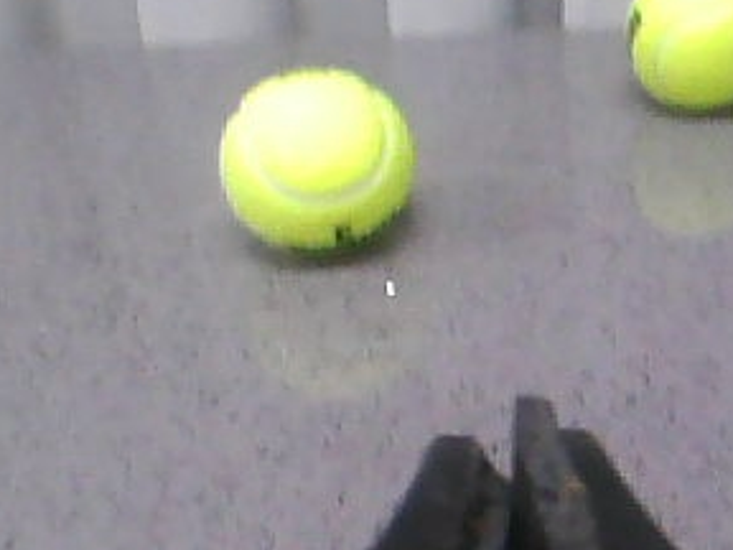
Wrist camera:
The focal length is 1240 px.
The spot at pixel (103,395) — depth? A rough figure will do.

41 centimetres

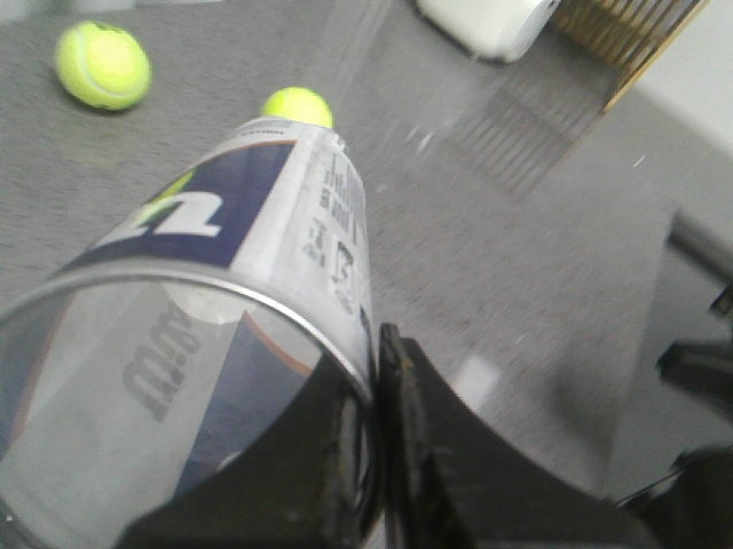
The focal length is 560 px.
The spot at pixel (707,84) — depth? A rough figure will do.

126 centimetres

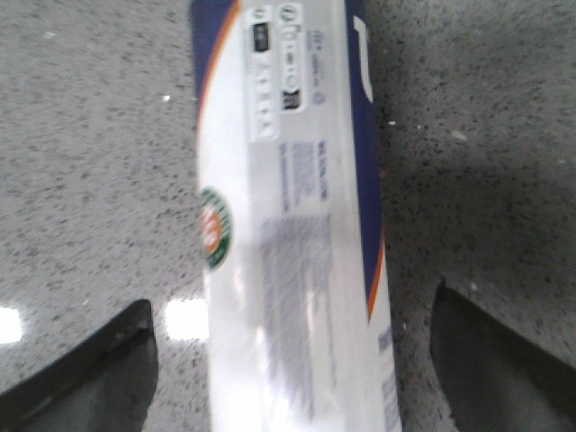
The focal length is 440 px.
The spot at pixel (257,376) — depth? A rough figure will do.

14 centimetres

